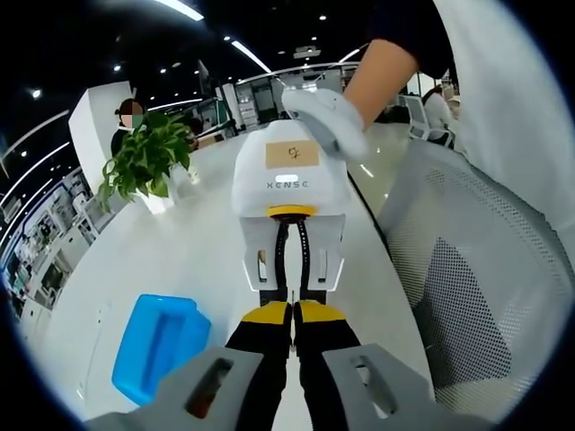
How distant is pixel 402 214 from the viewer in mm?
257

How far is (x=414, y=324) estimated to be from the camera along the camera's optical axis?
15.5 cm

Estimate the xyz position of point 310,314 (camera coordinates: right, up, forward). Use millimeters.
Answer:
(10, -52, 89)

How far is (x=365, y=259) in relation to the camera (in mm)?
253

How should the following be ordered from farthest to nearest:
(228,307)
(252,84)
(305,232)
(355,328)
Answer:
(252,84) → (228,307) → (355,328) → (305,232)

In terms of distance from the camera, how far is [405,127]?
3916mm

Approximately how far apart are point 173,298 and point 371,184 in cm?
213.5

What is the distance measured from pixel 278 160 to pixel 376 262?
0.222 meters

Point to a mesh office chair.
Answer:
(466, 296)

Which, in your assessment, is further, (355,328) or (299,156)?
(355,328)

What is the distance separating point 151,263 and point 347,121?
46.5 centimetres

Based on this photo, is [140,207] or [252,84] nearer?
[140,207]

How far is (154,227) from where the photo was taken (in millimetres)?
486

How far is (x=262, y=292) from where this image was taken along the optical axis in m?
0.146

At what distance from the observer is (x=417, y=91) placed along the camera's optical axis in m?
3.632

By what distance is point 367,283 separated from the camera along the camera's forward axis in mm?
222

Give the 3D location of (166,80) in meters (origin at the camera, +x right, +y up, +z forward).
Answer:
(-2.993, 3.264, 2.912)

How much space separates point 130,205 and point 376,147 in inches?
134.78
